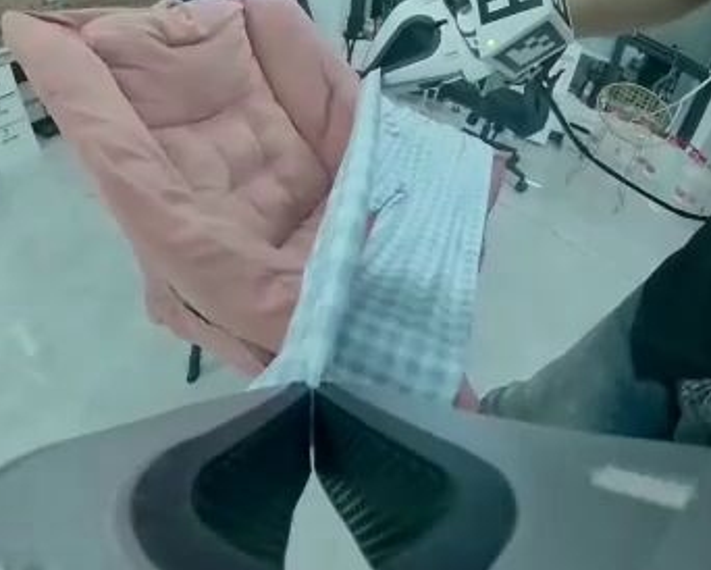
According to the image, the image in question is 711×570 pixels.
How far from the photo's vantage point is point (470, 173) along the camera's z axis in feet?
1.838

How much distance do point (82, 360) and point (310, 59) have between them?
1062 mm

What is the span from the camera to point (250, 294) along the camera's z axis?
0.303m

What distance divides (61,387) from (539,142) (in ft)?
10.587

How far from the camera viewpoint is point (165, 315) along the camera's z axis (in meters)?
0.539

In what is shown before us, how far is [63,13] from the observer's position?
0.720 ft

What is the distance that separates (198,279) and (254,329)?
79mm

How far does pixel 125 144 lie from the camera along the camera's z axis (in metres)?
0.258

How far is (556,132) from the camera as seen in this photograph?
2.323m

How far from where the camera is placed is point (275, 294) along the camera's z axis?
12.11 inches

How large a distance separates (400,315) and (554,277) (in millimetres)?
1302

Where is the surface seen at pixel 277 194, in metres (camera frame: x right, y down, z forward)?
(-0.159, -0.186, 0.615)

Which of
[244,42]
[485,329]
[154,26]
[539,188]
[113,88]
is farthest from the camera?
[539,188]

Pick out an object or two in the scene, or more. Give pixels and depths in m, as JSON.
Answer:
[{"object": "cloth", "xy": [408, 258], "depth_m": 0.393}]

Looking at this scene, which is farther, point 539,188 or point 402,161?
point 539,188

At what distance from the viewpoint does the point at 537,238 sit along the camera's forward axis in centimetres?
147.0

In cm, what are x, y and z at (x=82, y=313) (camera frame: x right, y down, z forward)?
(-90.4, 13.3, 83.2)

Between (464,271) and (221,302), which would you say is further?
(464,271)
